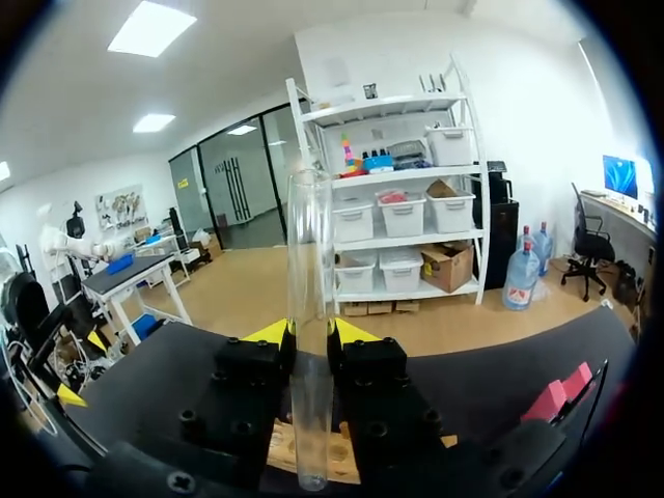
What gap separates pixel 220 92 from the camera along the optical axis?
252.5 cm

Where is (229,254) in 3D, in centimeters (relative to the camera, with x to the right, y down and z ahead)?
(-162.8, 25.6, 381.9)

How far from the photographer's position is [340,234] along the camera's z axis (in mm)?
1448

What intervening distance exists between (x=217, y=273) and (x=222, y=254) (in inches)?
37.71

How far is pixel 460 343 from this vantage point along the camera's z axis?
102.5 cm

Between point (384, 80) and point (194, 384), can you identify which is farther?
point (384, 80)

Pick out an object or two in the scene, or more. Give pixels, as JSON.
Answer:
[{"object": "clear test tube", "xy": [308, 239]}]

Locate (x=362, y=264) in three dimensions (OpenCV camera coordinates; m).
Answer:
(0.316, 0.166, 1.543)

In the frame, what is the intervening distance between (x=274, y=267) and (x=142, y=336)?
1903 mm

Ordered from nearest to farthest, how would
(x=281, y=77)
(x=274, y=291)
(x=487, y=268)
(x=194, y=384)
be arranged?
(x=194, y=384) → (x=487, y=268) → (x=274, y=291) → (x=281, y=77)

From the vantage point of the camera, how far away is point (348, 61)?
1.39 meters

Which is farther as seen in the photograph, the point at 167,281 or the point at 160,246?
the point at 160,246

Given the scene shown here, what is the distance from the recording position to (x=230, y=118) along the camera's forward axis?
3.19 m

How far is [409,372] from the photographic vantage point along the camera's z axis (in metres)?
0.27

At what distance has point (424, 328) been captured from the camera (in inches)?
49.64

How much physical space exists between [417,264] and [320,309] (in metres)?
1.42

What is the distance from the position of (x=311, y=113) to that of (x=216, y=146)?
3.04 meters

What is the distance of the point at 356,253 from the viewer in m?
1.75
